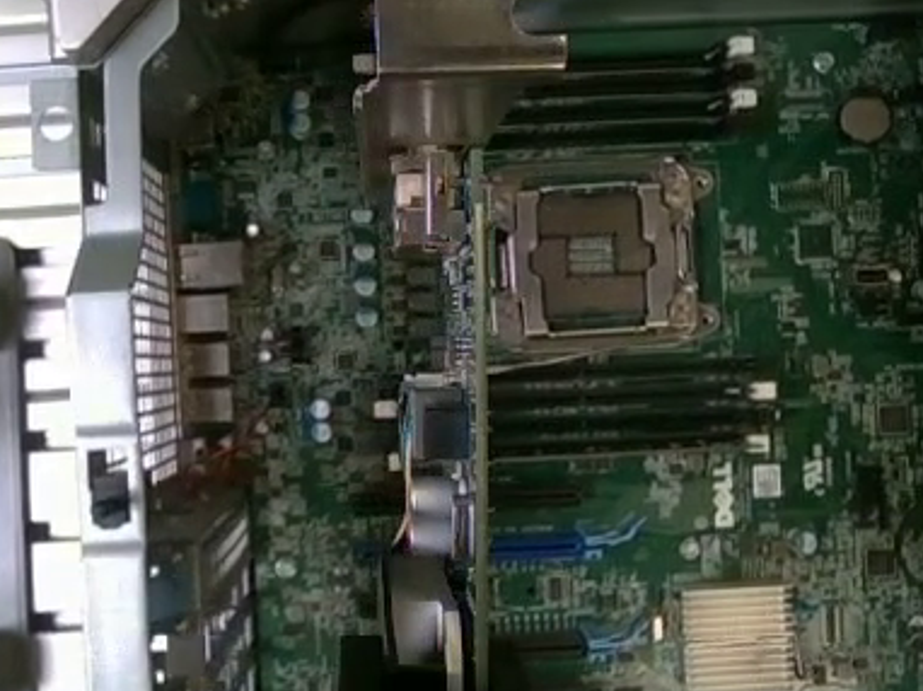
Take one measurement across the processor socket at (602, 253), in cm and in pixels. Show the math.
Actual size ≈ 7.3 cm
Opposite edges: (599, 163), (606, 344)
Size in the image = √((606 − 599)² + (344 − 163)²) = 181 px
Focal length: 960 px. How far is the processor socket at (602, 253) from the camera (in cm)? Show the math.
Depth = focal length × actual size ÷ size in the image = 960 × 7.3 ÷ 181 = 38.7 cm
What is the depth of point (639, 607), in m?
0.387
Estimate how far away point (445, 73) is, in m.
0.145
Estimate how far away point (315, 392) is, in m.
0.386
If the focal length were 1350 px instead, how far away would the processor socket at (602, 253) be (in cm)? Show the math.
Depth = focal length × actual size ÷ size in the image = 1350 × 7.3 ÷ 181 = 54.4 cm
